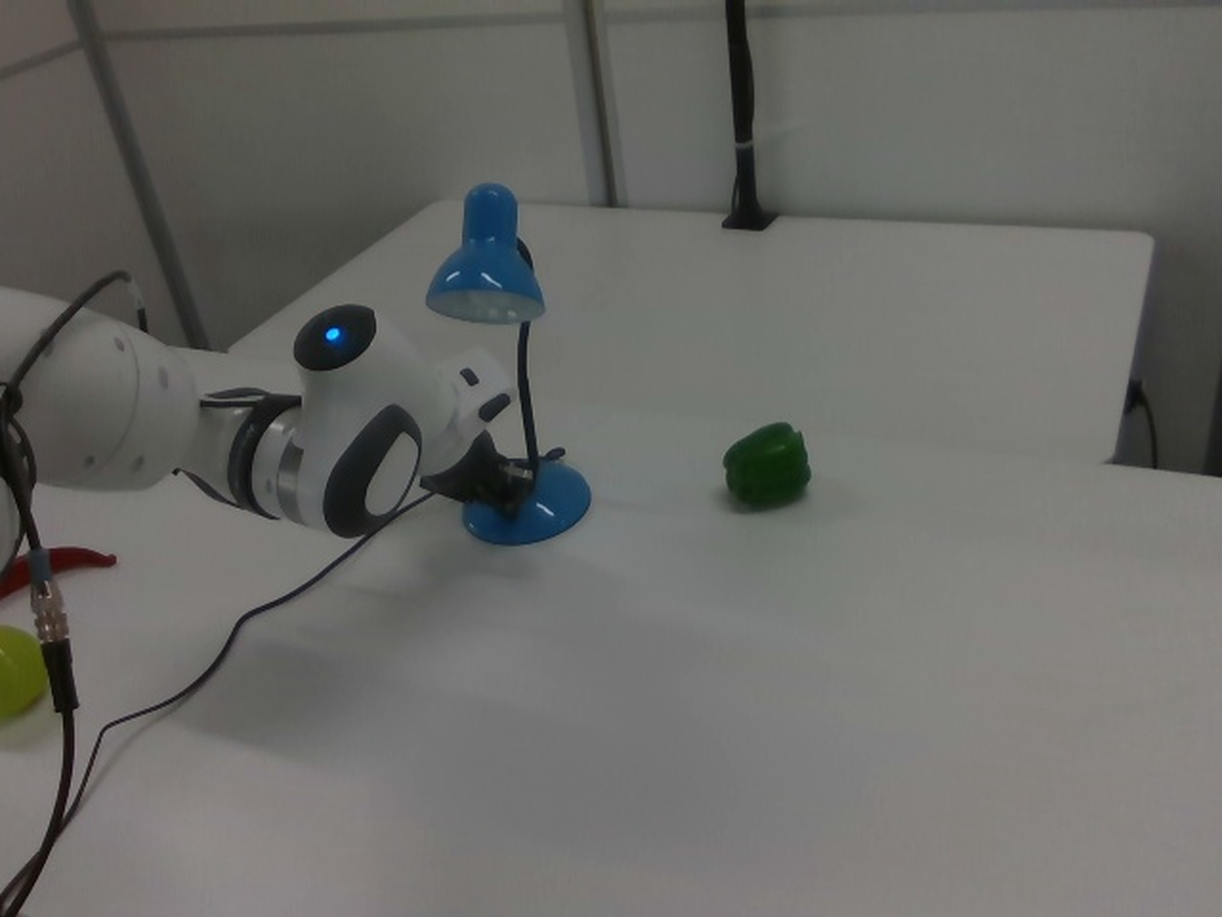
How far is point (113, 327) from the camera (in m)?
0.700
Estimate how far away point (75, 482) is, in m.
0.695
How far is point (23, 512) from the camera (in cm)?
58.9
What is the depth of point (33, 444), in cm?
64.5
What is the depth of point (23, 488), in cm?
58.8
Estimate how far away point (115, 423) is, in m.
0.680
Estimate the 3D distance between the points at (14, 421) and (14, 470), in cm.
5.4
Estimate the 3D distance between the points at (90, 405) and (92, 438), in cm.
2.1
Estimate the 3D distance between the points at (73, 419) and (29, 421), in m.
0.026
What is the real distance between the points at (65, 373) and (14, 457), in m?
0.075
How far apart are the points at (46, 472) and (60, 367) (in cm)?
6.8
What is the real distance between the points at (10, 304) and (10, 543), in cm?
14.5
